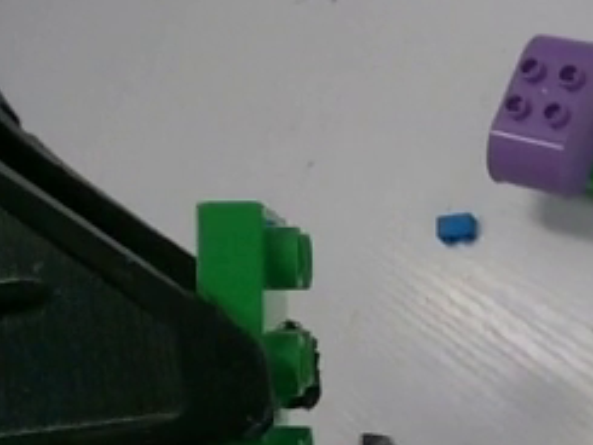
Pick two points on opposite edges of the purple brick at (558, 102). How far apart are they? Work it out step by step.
True size ≈ 5.8 cm
Edge pixels: (531, 187), (579, 42)
Size in pixels = √((579 - 531)² + (187 - 42)²) = 153 px
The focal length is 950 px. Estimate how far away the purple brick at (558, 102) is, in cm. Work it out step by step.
Depth = focal length · true size / size in pixels = 950 · 5.8 / 153 = 36.0 cm
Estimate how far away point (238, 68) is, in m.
0.52
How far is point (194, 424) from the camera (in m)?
0.13
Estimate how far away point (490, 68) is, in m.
0.44
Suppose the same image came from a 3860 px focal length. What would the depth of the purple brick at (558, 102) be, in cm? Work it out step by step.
Depth = focal length · true size / size in pixels = 3860 · 5.8 / 153 = 146.3 cm
